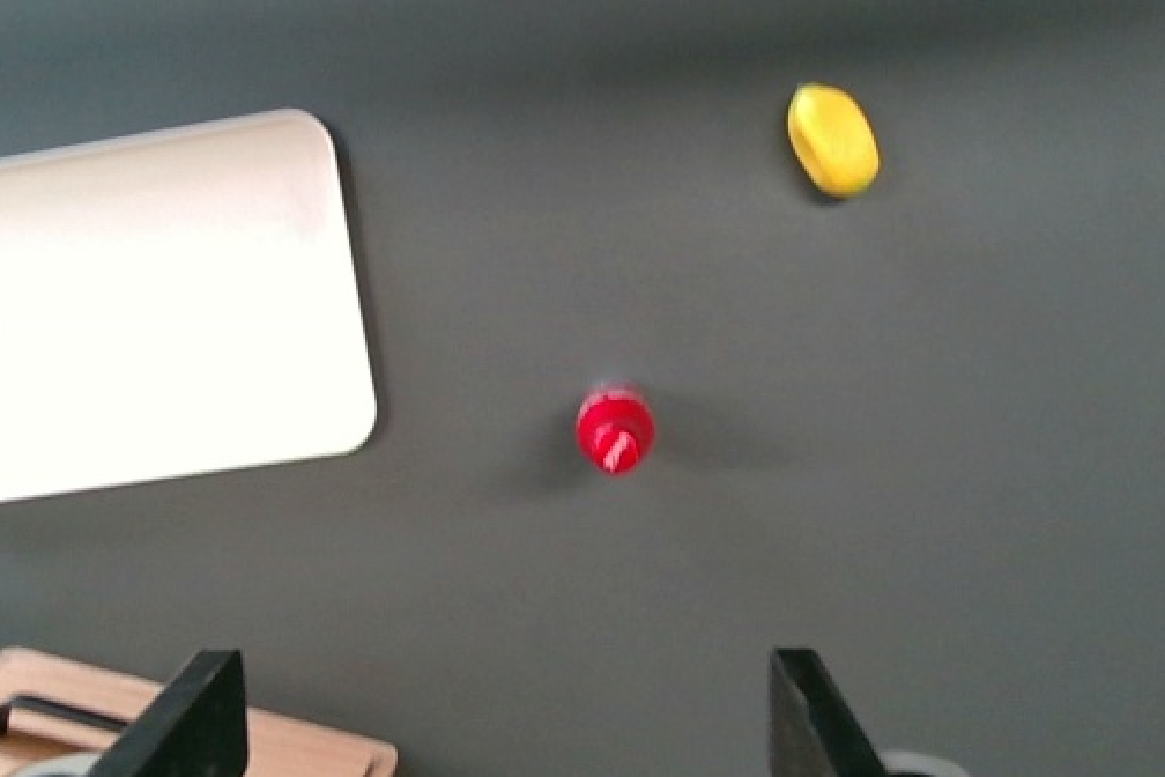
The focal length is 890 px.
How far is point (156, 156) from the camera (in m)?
0.689
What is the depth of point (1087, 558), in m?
0.689
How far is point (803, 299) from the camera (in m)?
0.682
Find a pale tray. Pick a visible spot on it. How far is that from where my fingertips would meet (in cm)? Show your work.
Where the fingertips would meet: at (497, 666), depth ≈ 15.5 cm
Pale tray: at (130, 311), depth ≈ 69.8 cm
Ahead = object depth − fingertip depth = 69.8 − 15.5 = 54.3 cm
Right of the fingertips ≈ -32.3 cm
Down from the fingertips ≈ -9.2 cm
Distance = √(ahead² + right² + down²) = √(54.3² + (-32.3)² + (-9.2)²) = 63.8 cm
